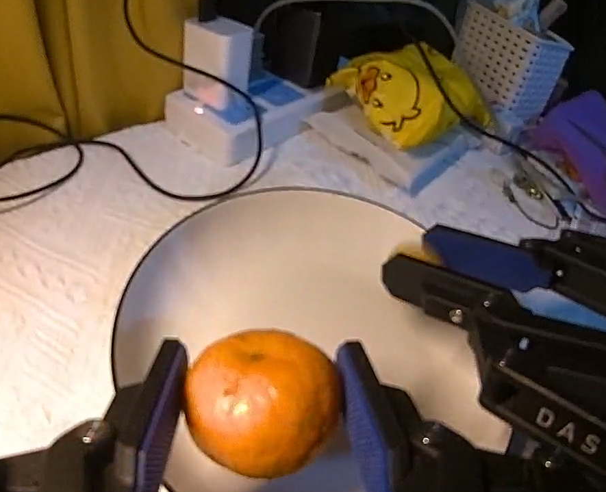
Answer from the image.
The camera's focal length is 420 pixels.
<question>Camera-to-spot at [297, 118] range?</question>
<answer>about 30.2 centimetres</answer>
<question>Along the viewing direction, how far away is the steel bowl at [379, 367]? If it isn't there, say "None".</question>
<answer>None</answer>
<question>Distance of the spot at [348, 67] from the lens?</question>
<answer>about 28.9 centimetres</answer>
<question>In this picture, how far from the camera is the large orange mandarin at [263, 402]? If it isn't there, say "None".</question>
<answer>about 8.7 centimetres</answer>
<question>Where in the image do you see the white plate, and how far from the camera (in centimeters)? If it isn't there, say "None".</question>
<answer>[296, 245], 21.9 centimetres</answer>
